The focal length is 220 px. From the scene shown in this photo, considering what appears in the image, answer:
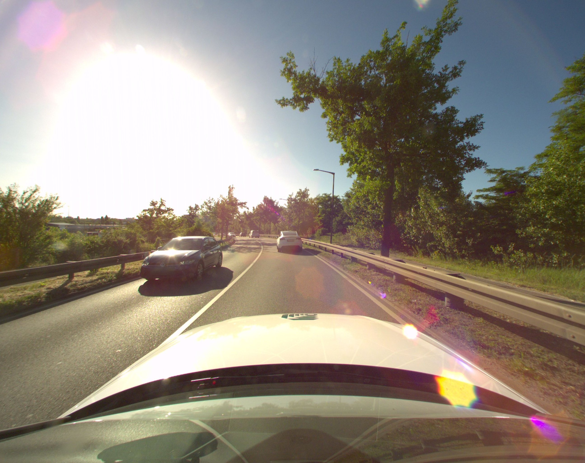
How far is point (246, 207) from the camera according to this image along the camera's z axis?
40.7 metres

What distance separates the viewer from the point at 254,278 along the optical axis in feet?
23.3

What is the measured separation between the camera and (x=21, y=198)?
8.23 meters

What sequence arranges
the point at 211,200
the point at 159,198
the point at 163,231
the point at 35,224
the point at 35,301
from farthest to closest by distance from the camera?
the point at 159,198, the point at 211,200, the point at 163,231, the point at 35,224, the point at 35,301

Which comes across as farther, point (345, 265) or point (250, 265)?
point (250, 265)

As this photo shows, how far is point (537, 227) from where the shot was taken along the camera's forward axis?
9501mm

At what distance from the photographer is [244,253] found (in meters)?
15.7

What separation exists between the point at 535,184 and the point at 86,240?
22186 millimetres

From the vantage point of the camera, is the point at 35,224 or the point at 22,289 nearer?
the point at 22,289

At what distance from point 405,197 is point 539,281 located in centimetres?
1193

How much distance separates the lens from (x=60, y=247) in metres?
10.2

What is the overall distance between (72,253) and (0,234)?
2720 millimetres

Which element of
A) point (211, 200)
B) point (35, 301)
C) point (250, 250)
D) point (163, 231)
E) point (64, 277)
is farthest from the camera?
point (211, 200)

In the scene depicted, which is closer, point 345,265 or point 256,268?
point 345,265

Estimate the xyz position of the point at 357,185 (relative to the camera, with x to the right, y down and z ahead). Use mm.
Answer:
(5451, -3952, 19463)

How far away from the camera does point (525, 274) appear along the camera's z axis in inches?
285

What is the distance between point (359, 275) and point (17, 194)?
1277 centimetres

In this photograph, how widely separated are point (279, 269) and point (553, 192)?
11.8 metres

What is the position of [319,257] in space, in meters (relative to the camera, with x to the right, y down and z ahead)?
(1.29, 1.54, 12.63)

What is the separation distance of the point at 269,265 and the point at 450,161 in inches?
295

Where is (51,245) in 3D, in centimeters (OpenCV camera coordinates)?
(-1040, 62, 929)

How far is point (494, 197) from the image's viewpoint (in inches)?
614

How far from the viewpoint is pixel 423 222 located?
1393 cm
